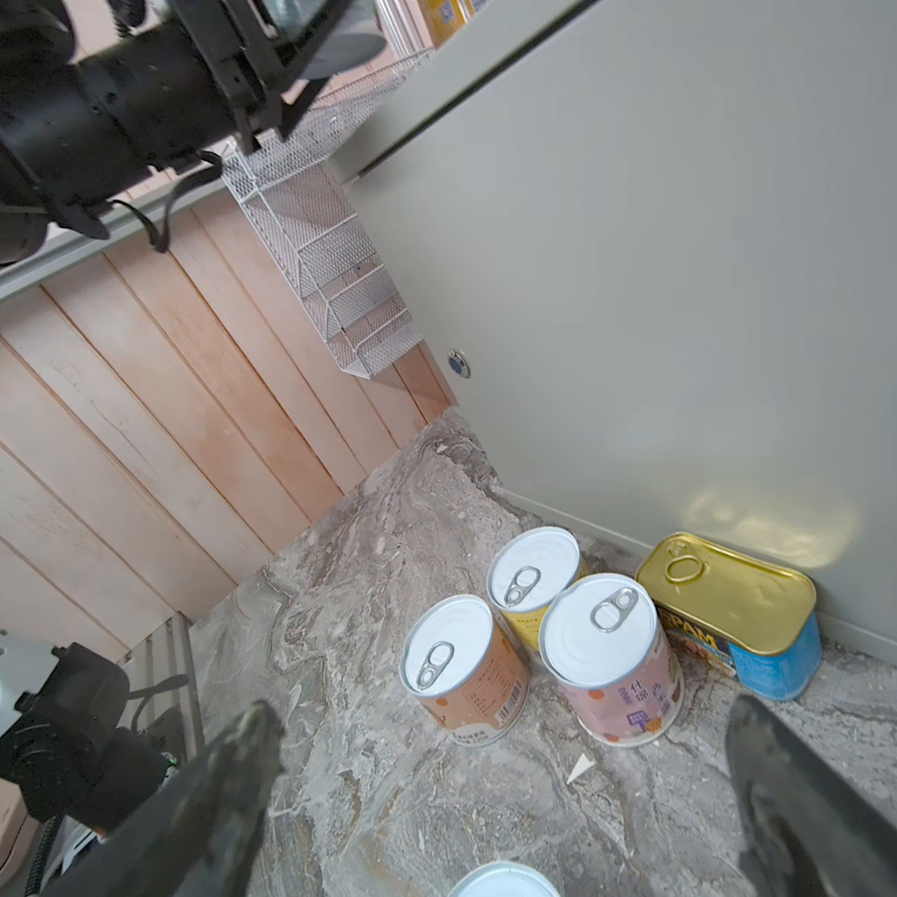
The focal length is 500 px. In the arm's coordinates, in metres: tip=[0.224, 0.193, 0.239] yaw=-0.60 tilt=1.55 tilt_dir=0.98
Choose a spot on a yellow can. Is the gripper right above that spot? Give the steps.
Yellow can: pixel (540, 565)
Going straight down, the gripper lands: below the picture
Offset right in the picture ≈ -0.038 m
Offset up in the picture ≈ 0.226 m
Picture right, in the arm's axes = (cos(yaw), sin(yaw)) = (cos(-0.60), sin(-0.60)) = (0.825, -0.565)
Picture up, in the arm's axes = (-sin(yaw), cos(yaw)) = (0.565, 0.825)
Move = offset right * picture right + offset up * picture up = -0.038 * (0.825, -0.565) + 0.226 * (0.565, 0.825) = (0.096, 0.208) m
Goal = tip + move = (0.224, 0.193) + (0.096, 0.208) = (0.320, 0.401) m
Distance to move = sqrt(0.096^2 + 0.208^2) = 0.229 m
Lined up (within 0.02 m)? 0.229 >= 0.02, so no
